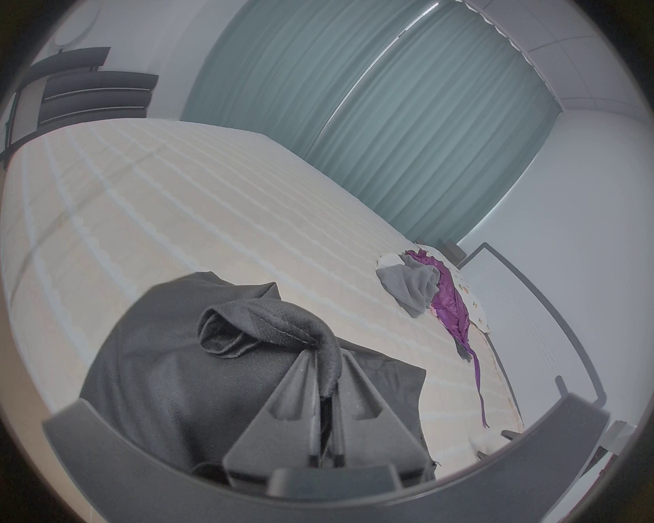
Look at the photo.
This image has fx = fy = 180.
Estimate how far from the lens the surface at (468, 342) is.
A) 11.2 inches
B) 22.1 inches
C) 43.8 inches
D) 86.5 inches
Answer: B)
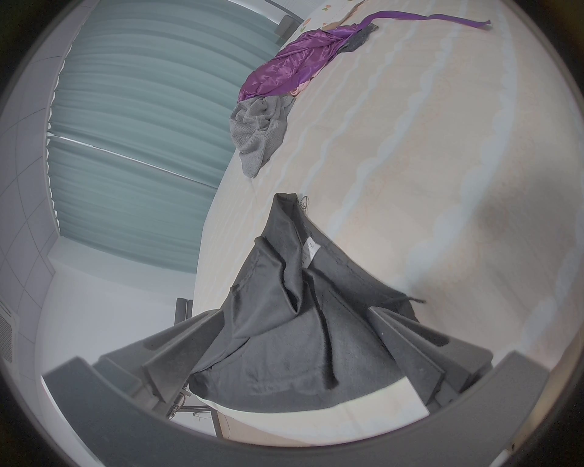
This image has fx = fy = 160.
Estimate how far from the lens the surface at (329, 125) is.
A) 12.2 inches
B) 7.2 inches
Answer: B)
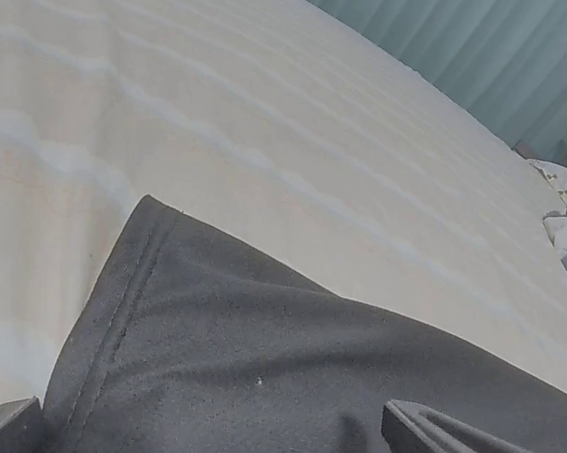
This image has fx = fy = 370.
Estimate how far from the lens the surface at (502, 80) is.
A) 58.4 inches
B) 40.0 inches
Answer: A)
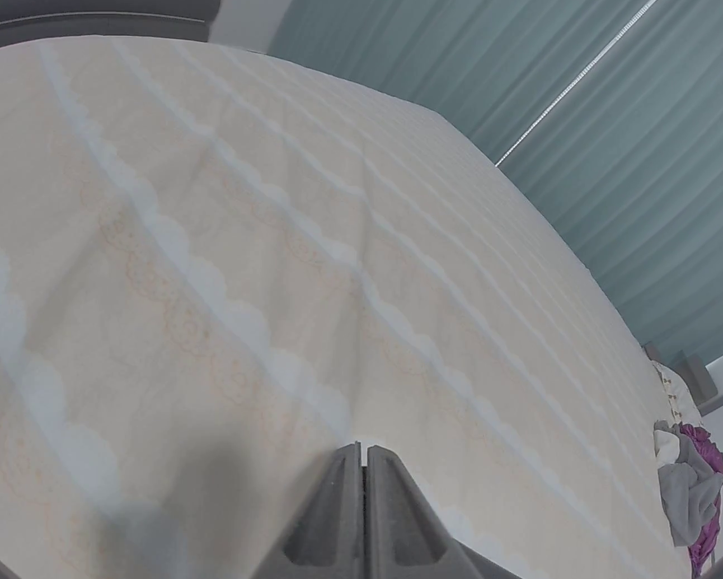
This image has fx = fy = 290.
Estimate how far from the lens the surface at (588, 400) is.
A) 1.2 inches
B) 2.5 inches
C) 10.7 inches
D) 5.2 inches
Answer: C)
